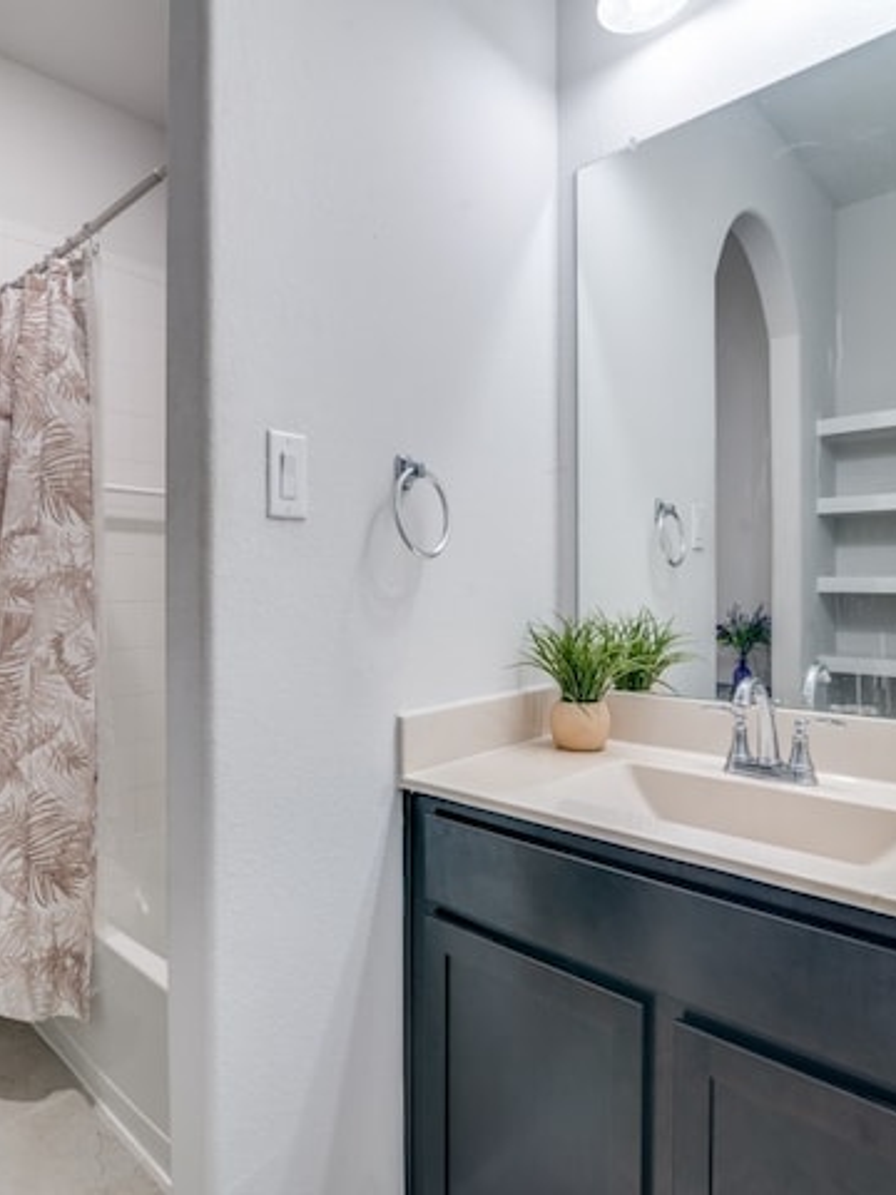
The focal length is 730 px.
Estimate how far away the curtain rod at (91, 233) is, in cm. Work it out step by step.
Edges: (5, 289), (167, 168)
Real size: about 47.3 cm
Apparent size = sqrt((167 - 5)^2 + (289 - 168)^2) = 202 px
Depth = focal length * real size / apparent size = 730 * 47.3 / 202 = 170.9 cm
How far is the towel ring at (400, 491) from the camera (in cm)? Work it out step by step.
Edges: (421, 462), (421, 558)
Real size: about 16.4 cm
Apparent size = 558 - 462 = 96 px
Depth = focal length * real size / apparent size = 730 * 16.4 / 96 = 124.7 cm
